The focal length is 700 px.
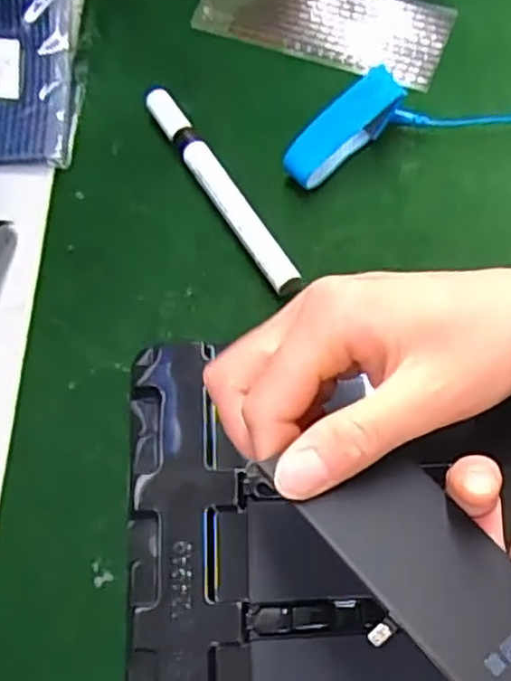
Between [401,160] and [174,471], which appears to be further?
[401,160]

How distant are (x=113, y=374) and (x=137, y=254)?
7.5 cm

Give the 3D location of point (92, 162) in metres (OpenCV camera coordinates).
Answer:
(-0.090, -0.097, 0.442)

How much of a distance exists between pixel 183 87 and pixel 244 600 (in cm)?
29.8

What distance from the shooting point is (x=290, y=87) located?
0.448 metres

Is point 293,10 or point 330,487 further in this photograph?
point 293,10

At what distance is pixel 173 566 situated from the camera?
1.021 ft

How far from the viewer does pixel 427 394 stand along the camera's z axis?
222 mm

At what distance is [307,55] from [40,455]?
28.3 centimetres

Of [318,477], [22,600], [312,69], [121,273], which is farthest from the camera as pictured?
[312,69]

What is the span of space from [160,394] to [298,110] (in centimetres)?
19.3

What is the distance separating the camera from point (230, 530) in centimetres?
31.8

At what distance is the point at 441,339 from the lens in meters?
0.227

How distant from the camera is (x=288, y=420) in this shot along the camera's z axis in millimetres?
234

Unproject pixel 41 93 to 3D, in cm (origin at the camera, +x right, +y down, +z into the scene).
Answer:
(-11.8, -13.3, 44.6)

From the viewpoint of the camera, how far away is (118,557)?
33.2 cm

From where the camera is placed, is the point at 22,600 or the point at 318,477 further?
the point at 22,600

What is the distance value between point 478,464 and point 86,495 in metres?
0.206

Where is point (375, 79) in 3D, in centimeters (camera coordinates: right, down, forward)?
(6.5, -13.4, 39.7)

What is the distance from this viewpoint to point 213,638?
0.965ft

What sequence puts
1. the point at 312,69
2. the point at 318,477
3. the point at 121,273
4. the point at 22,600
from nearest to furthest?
the point at 318,477 → the point at 22,600 → the point at 121,273 → the point at 312,69

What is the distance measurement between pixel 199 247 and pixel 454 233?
0.143m

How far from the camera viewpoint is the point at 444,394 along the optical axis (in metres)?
0.224
